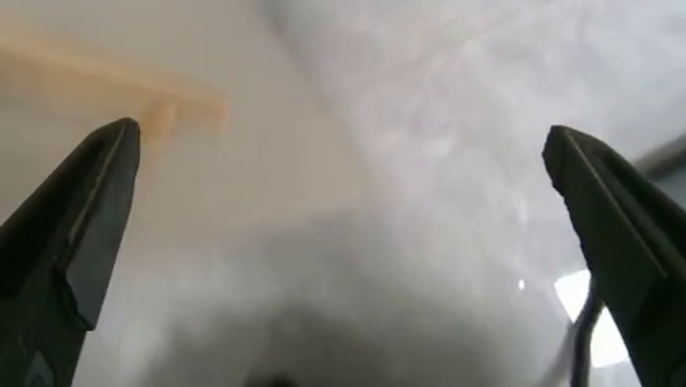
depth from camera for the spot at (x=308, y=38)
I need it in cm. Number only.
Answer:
75.9
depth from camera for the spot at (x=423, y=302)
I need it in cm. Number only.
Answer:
75.3
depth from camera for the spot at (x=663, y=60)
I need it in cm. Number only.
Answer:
65.8
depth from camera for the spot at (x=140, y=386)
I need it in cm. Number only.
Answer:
86.1
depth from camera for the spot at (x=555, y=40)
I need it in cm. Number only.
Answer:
68.9
